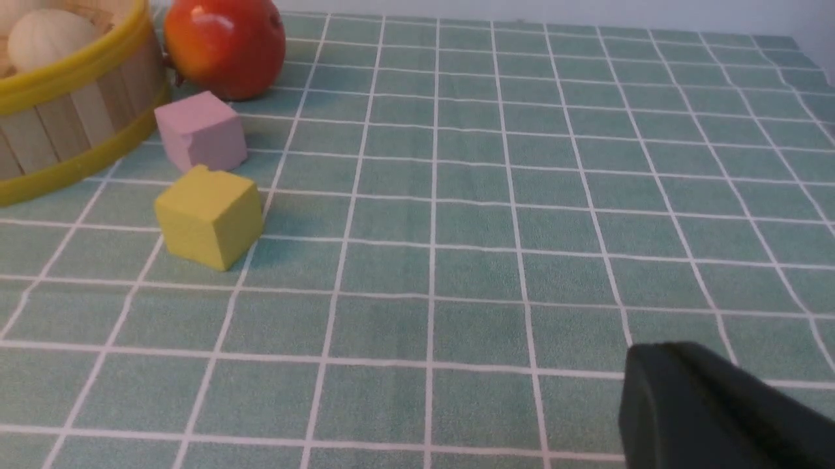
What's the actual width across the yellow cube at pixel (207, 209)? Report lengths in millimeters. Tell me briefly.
54 mm

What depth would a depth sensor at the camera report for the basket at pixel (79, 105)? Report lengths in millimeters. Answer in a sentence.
It's 334 mm away.

